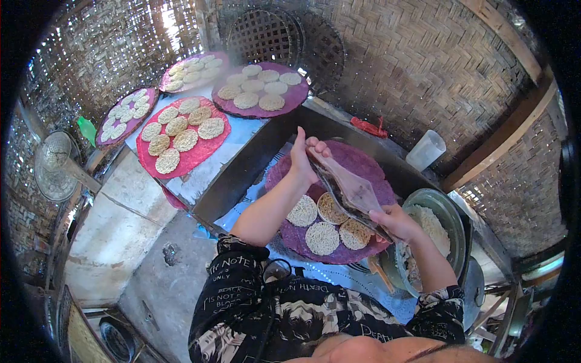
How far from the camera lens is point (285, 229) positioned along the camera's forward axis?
16.86 inches

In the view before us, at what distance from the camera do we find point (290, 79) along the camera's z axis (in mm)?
624

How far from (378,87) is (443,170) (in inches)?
19.19

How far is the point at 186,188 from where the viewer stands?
41.8 centimetres

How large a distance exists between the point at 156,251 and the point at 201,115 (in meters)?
1.31

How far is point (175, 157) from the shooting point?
0.44 meters

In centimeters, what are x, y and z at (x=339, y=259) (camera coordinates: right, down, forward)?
(11.6, 18.1, 40.3)

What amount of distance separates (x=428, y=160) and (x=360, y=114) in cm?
36.7

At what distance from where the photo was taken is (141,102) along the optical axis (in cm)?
52.9

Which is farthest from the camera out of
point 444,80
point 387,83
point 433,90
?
point 387,83

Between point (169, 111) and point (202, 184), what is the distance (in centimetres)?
34.2

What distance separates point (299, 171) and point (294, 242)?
6.45 inches

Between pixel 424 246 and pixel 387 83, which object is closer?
pixel 424 246

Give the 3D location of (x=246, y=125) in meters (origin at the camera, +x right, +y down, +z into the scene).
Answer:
(-0.130, -0.169, 0.517)

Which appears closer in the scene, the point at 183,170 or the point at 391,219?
the point at 391,219

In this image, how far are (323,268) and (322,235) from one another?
0.23 m

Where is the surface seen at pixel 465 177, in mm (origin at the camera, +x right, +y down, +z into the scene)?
(716, -19, 505)

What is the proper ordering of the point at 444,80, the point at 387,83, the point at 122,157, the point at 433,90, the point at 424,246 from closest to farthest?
the point at 424,246 < the point at 444,80 < the point at 433,90 < the point at 387,83 < the point at 122,157

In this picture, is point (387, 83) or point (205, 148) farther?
point (387, 83)

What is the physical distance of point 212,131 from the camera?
1.617 ft

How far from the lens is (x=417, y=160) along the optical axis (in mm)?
630

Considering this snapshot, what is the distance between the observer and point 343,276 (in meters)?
0.57

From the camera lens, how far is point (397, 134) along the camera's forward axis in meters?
0.71
